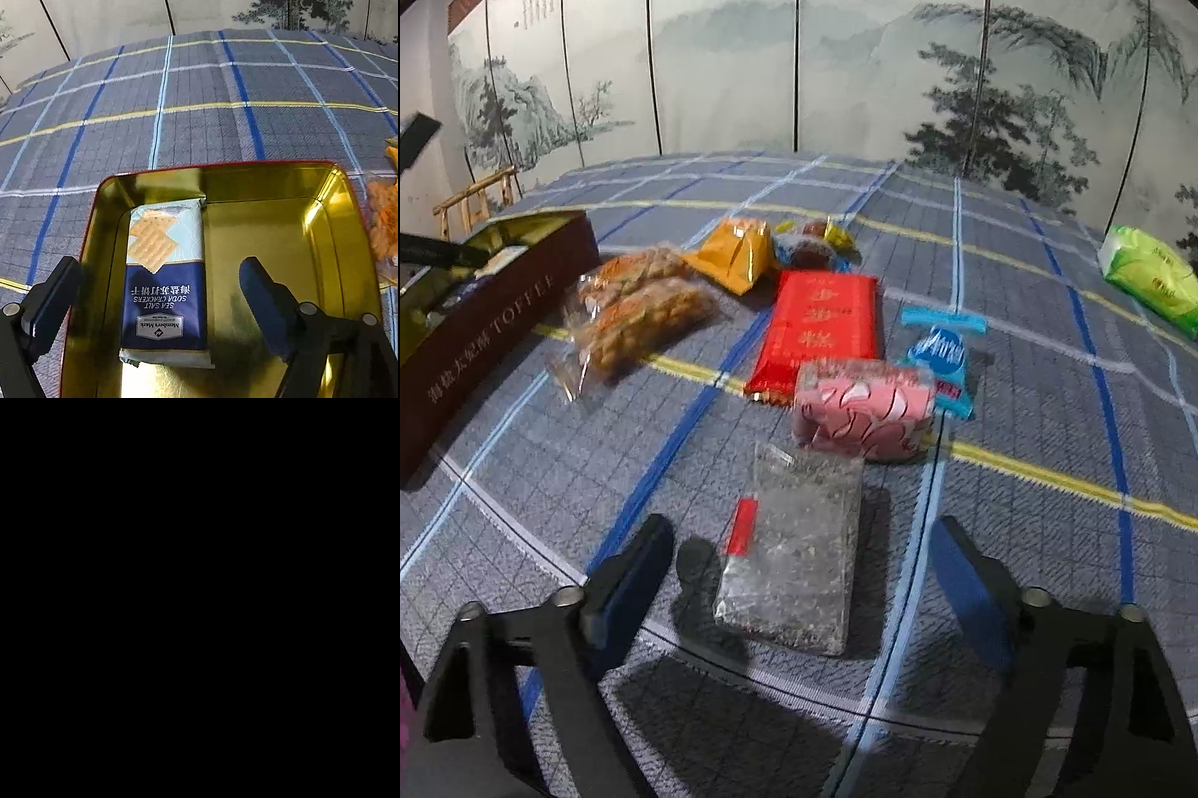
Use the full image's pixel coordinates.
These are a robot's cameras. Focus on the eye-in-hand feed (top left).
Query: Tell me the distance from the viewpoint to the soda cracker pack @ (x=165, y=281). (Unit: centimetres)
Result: 14.9 centimetres from the camera.
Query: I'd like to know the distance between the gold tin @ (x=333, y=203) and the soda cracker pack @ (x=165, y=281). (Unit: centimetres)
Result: Best guess: 13.3 centimetres.
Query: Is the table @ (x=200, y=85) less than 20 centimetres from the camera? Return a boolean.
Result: False
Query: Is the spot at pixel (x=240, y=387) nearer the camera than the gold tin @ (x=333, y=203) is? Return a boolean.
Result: True
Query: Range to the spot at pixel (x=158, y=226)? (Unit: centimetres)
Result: 17.1 centimetres.
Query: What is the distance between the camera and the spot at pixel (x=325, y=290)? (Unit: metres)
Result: Approximately 0.150 metres.
